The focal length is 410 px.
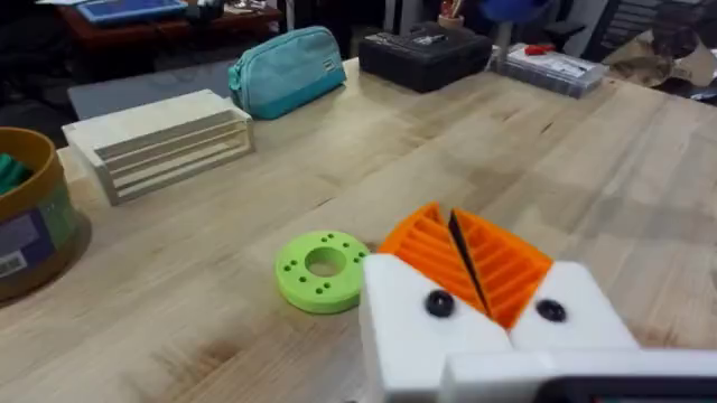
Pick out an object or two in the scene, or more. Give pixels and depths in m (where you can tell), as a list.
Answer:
- green ring [322,270]
- teal pouch [289,68]: 0.632 m
- slatted wooden block [163,141]: 0.480 m

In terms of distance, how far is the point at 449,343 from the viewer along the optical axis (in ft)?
0.373

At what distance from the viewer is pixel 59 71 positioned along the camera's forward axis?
206.7 cm

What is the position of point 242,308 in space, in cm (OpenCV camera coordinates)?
(-9.6, 8.7, 34.6)

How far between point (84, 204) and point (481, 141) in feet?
1.688

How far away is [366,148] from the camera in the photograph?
0.570m

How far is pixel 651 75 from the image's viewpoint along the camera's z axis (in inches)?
52.74

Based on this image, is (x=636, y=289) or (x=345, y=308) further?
(x=636, y=289)

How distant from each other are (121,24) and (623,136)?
4.561 feet

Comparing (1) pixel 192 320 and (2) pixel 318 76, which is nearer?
(1) pixel 192 320

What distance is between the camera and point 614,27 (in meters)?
1.540

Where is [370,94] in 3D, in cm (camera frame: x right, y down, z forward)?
(2.6, -19.6, 71.9)

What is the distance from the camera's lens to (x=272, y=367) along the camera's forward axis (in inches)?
12.03

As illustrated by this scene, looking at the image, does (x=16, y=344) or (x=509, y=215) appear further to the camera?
(x=509, y=215)

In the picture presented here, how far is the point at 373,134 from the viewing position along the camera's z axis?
60.1 centimetres

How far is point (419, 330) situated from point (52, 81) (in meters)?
2.802

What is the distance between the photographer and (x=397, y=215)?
1.498 ft

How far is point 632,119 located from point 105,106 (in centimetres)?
131.0
